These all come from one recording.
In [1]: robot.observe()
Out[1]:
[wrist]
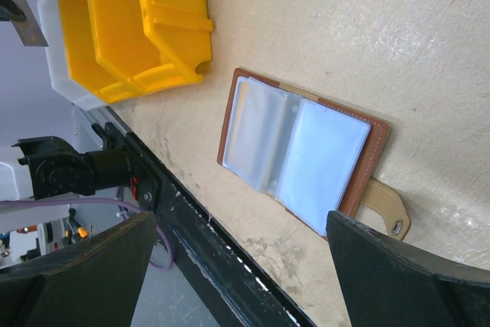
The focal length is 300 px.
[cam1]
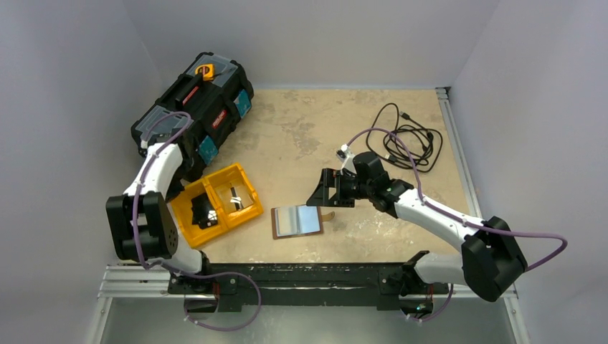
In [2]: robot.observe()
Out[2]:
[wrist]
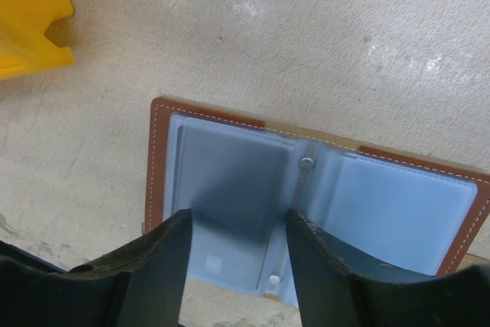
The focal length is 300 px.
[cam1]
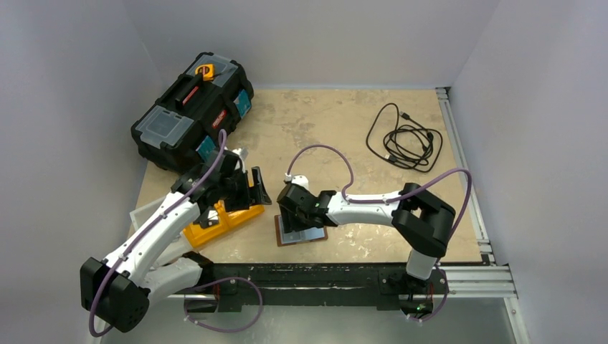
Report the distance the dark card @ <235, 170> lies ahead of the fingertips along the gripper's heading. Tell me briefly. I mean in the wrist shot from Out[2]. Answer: 16 mm from the fingertips.
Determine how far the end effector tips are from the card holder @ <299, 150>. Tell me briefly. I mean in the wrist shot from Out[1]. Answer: Around 113 mm to the card holder @ <299, 150>.
